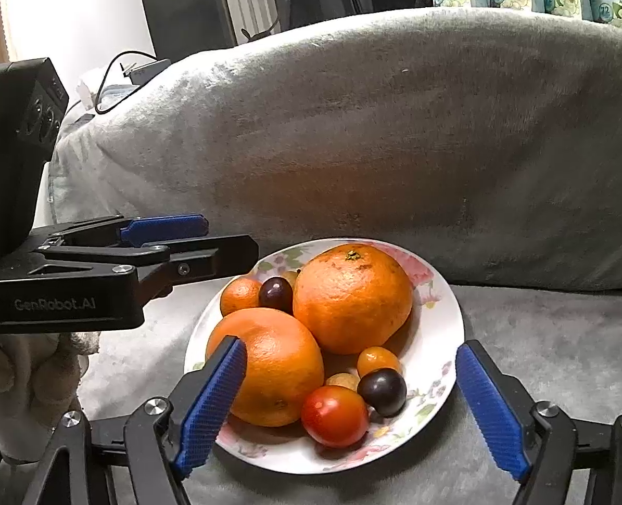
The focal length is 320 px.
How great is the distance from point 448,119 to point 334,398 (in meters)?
0.157

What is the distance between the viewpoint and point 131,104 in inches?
9.92

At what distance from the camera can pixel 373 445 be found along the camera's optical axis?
0.418ft

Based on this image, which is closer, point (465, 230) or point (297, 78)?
point (297, 78)

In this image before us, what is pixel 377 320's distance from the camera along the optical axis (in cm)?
16.9

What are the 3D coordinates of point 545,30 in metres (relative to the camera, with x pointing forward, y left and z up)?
(0.102, -0.117, 0.119)

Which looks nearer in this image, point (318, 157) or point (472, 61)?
point (472, 61)

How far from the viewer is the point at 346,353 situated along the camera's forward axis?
0.179m

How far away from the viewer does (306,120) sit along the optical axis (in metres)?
0.190

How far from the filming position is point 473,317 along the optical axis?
19.6 cm

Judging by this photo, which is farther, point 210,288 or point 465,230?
point 210,288

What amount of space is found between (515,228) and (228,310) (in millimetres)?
197

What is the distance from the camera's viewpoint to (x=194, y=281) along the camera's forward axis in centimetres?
12.7

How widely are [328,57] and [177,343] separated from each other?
0.798ft

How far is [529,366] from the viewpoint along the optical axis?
152 millimetres

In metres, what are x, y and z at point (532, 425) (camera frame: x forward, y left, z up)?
(0.058, -0.055, -0.045)

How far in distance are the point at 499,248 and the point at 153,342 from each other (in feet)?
0.964
